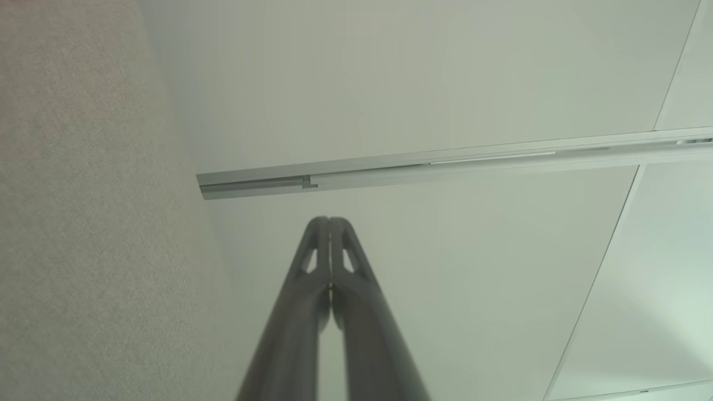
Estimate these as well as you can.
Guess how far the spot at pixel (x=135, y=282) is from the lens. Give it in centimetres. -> From the lens, the spot at pixel (x=135, y=282) is about 24.4 cm away.
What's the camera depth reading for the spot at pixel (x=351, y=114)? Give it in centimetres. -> The distance between the camera and the spot at pixel (x=351, y=114) comes out to 67.9 cm.
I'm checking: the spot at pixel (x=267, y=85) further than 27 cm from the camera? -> yes
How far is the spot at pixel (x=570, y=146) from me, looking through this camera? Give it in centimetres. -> Relative to the camera, the spot at pixel (x=570, y=146) sits at a depth of 77.5 cm.
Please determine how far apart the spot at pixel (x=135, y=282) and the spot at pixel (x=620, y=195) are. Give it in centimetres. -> The vector from the spot at pixel (x=135, y=282) to the spot at pixel (x=620, y=195) has a length of 101.4 cm.
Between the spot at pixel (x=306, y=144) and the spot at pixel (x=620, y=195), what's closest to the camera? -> Between the spot at pixel (x=306, y=144) and the spot at pixel (x=620, y=195), the one that comes first in depth is the spot at pixel (x=306, y=144).
